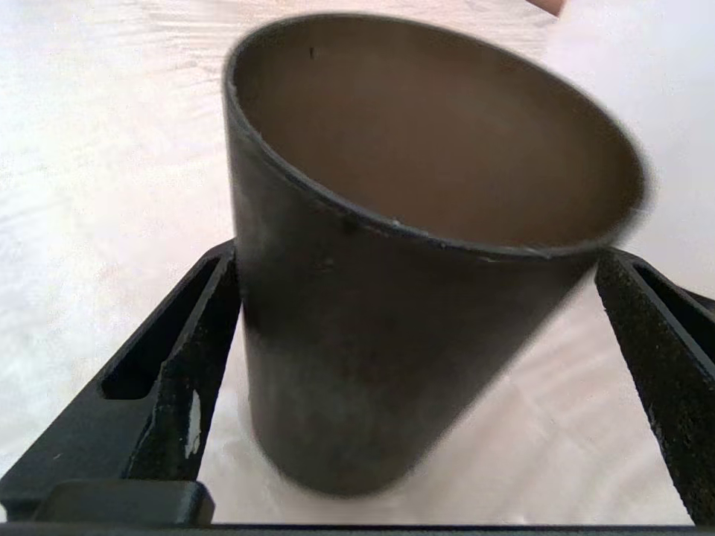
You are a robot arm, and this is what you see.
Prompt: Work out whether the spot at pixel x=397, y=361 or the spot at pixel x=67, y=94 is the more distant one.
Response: the spot at pixel x=67, y=94

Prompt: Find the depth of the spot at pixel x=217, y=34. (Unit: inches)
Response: 15.5 inches

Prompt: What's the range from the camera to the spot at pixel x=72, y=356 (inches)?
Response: 6.8 inches

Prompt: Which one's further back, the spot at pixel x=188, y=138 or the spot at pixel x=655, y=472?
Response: the spot at pixel x=188, y=138

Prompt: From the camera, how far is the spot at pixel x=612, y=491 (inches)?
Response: 6.8 inches

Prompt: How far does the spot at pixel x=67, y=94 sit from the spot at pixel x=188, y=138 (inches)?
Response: 3.1 inches

